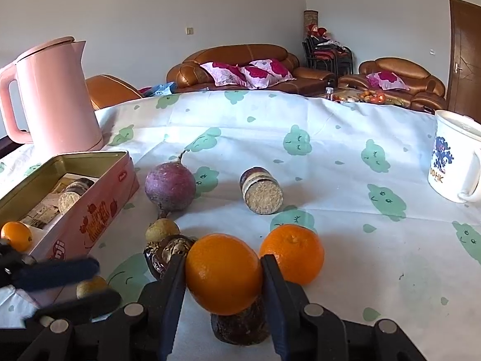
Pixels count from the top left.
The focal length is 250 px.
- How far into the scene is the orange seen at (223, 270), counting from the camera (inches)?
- It's roughly 4.0 in from the lens.
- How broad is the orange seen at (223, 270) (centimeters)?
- roughly 3.4 cm
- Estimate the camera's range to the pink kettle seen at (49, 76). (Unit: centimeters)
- About 31.3 cm from the camera.
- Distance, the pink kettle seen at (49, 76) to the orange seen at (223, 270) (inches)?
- The distance is about 16.6 in.
